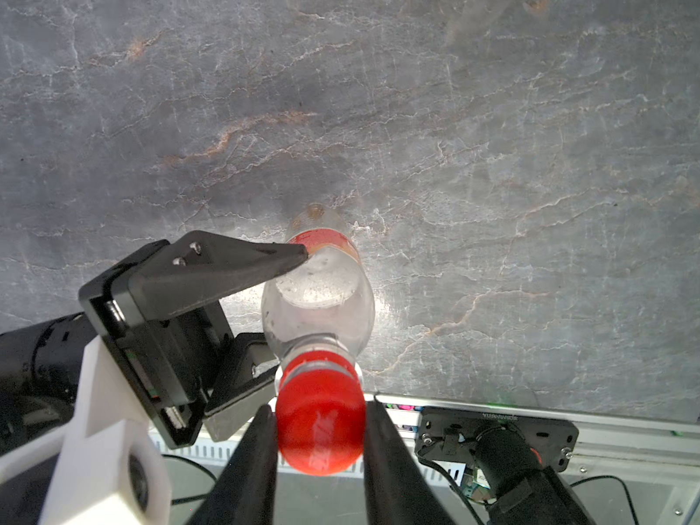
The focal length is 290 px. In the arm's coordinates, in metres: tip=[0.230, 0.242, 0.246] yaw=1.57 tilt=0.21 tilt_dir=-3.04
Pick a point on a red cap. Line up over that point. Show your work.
Red cap: pixel (320, 432)
Spot straight below the gripper: (318, 423)
Error right in the picture ≈ 0.000 m
Error up in the picture ≈ 0.006 m (measured parallel to the ground, though from here the point appears below the landing spot)
Picture right, in the arm's axes = (cos(yaw), sin(yaw)) = (cos(1.57), sin(1.57)) = (0.001, 1.000)
Picture up, in the arm's axes = (-sin(yaw), cos(yaw)) = (-1.000, 0.001)
Move = error right × picture right + error up × picture up = 0.000 × (0.001, 1.000) + 0.006 × (-1.000, 0.001) = (-0.006, 0.000) m
New position = tip + move = (0.230, 0.242) + (-0.006, 0.000) = (0.224, 0.242) m
Distance to move = √((-0.006)² + 0.000²) = 0.006 m
Lined up before the move (within 0.02 m)? 0.006 < 0.02, so yes
